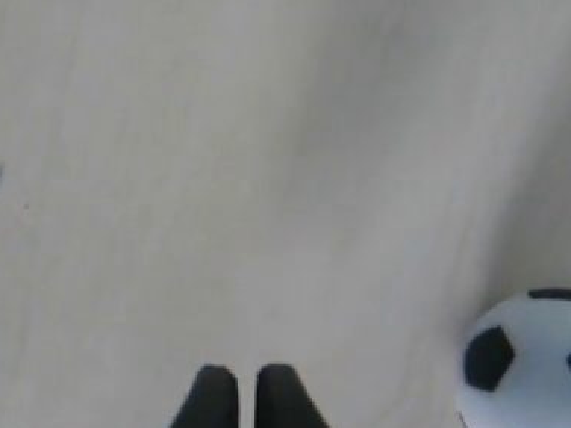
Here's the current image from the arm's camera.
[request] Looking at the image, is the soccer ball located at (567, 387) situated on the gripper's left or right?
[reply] Confirmed: right.
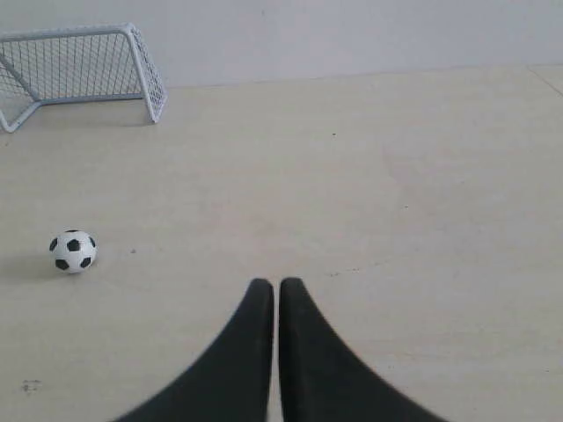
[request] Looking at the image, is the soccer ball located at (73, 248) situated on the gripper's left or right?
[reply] Confirmed: left.
